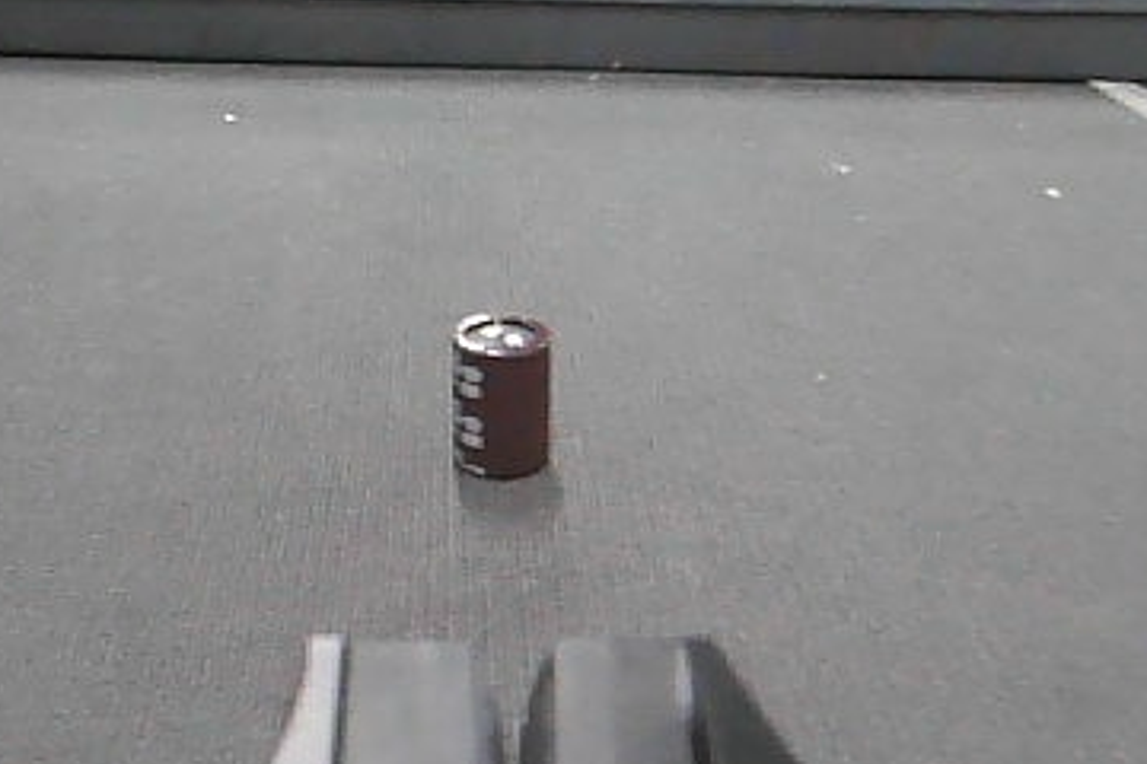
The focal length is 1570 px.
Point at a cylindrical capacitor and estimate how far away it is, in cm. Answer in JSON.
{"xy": [501, 348], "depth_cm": 44.6}
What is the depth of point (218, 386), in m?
0.515
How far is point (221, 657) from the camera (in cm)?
38.0
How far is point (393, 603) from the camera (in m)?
0.403
